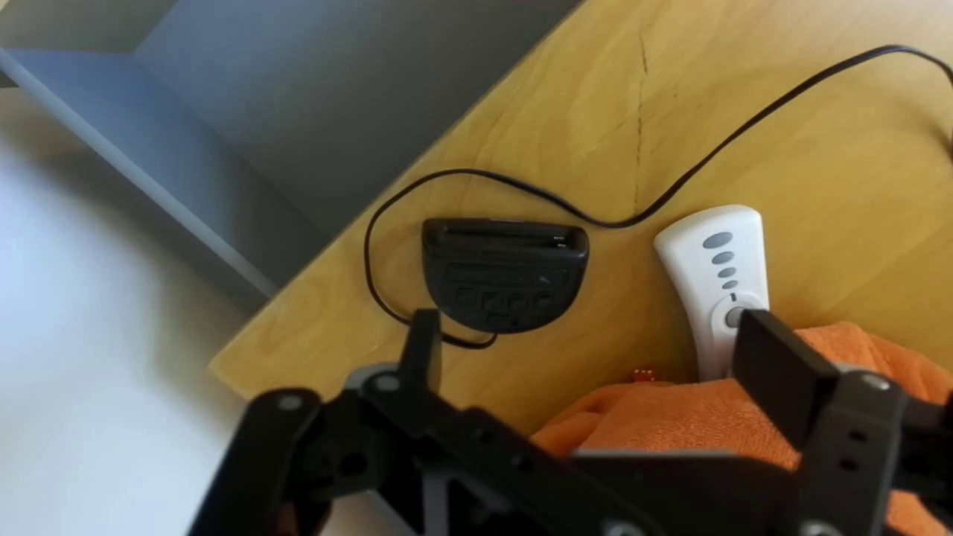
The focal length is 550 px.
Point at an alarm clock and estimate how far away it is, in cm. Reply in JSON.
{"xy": [505, 271], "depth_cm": 31.1}
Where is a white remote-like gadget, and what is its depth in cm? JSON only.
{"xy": [714, 261], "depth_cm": 32.4}
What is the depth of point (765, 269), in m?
0.329
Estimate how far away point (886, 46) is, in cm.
32.0
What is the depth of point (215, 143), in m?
0.514
